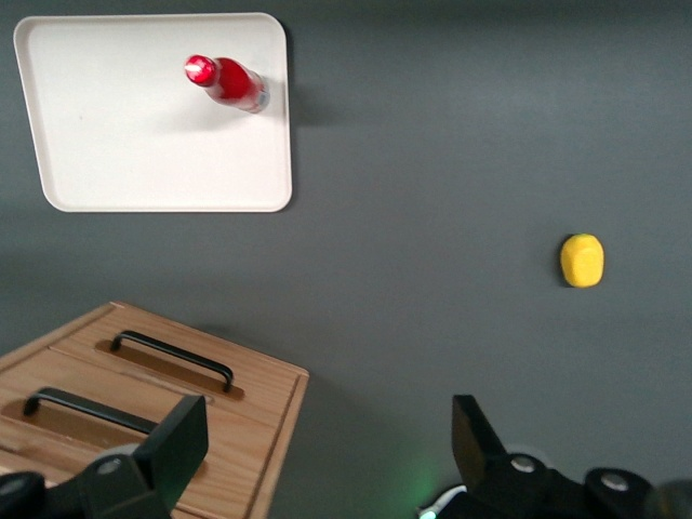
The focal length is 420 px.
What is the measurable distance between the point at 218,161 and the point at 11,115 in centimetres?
30.7

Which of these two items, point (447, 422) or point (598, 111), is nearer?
point (598, 111)

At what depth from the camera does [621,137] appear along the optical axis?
0.57 meters

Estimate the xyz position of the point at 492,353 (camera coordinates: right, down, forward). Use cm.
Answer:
(22.5, 14.9, 66.3)

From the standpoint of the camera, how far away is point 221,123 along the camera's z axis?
1.931 ft

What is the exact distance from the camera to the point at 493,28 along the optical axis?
1.789 ft

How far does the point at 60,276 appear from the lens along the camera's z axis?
65.7 cm

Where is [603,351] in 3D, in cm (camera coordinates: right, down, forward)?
(40.1, 14.6, 65.5)

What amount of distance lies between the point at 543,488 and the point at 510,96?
577 mm

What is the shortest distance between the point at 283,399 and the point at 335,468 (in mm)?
235

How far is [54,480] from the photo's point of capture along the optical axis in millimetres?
350

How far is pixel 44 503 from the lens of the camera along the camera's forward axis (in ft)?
0.30

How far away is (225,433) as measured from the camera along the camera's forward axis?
18.90 inches

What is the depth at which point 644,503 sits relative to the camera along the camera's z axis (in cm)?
8.3

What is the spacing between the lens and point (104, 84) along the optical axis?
58.2 cm

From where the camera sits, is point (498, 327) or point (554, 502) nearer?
point (554, 502)

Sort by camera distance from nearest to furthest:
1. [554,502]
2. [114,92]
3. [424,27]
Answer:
[554,502]
[424,27]
[114,92]

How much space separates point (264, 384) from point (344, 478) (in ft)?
0.89

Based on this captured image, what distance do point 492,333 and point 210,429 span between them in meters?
0.43

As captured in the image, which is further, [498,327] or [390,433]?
[390,433]

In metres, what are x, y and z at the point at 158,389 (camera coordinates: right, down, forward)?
(-0.233, 0.157, 0.500)

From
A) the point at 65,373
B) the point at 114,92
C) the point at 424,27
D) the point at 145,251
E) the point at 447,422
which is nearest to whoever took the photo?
the point at 65,373

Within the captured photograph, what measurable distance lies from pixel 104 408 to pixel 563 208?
0.63m
